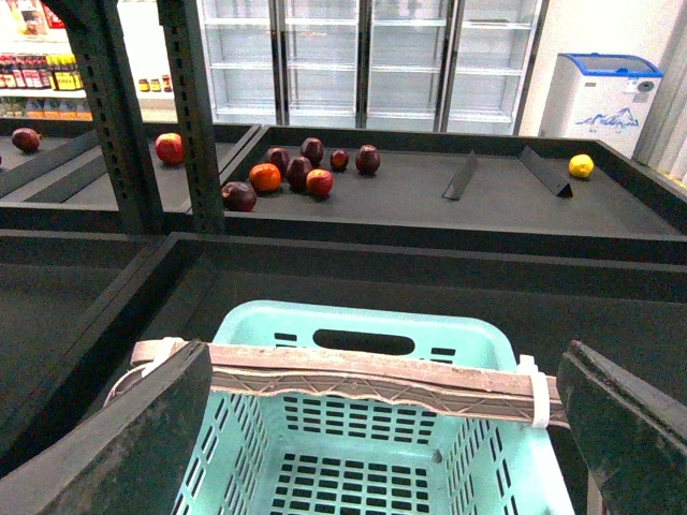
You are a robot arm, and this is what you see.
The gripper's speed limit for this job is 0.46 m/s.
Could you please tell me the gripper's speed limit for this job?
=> The gripper's speed limit for this job is 0.46 m/s.
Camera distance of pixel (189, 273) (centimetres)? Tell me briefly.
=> Close to 78.2 cm.
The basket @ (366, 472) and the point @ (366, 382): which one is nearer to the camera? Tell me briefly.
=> I'd say the point @ (366, 382).
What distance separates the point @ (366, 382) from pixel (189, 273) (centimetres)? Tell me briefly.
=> I get 62.6 cm.
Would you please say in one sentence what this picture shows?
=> It shows an empty light green basket in a shop-like space, with a mostly bare black produce display and empty glass-fronted shelves behind it.
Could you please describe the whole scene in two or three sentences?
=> An empty mint-green plastic basket with a slotted body sits in front of the camera, with a pinkish-beige bar across it and dark gripper parts at both sides. Behind it are black display surfaces holding a few round red, orange, dark and yellow items that look like fruit. Farther back are empty glass-fronted shelves, rows of bottles on the left and a white chest with a blue rim on the right.
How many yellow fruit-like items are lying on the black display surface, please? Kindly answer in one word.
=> One
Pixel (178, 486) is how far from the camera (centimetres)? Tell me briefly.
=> I'd say 8.5 cm.
